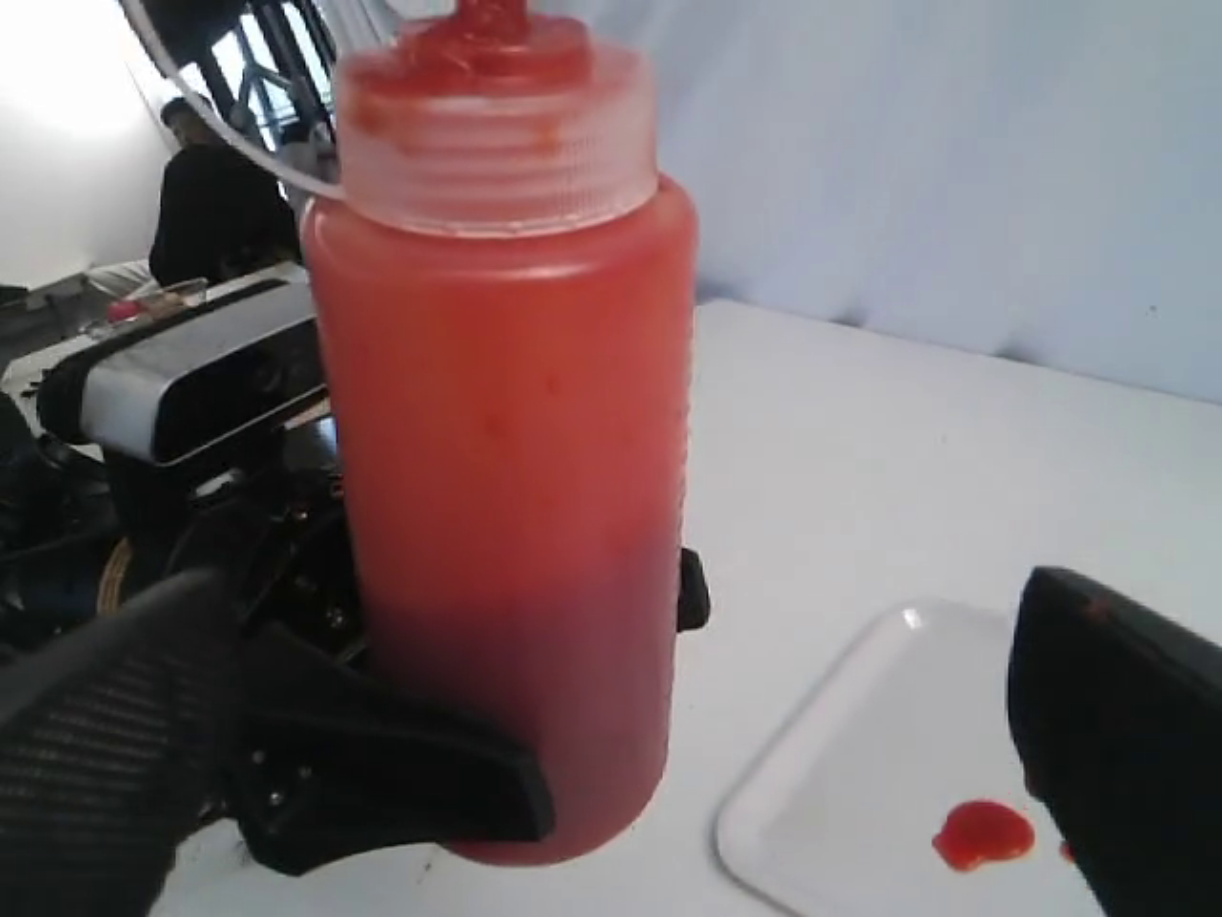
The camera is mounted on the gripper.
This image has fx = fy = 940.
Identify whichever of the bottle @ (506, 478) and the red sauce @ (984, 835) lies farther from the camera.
the red sauce

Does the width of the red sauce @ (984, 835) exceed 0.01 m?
yes

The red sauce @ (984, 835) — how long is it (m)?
~0.041 m

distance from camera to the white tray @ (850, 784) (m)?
~0.438 m

